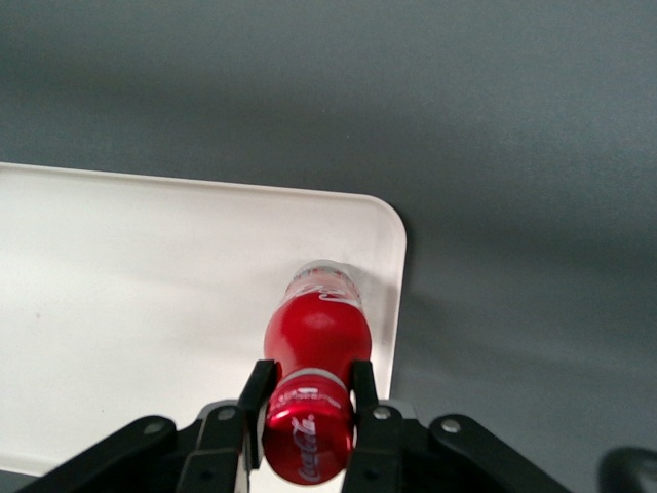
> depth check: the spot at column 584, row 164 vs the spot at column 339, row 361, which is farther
spot at column 584, row 164
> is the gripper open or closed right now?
closed around an object
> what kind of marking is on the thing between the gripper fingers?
it has pale, curly script lettering on it.
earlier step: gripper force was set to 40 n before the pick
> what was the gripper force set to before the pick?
it was set to 40 n.
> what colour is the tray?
the tray is white.
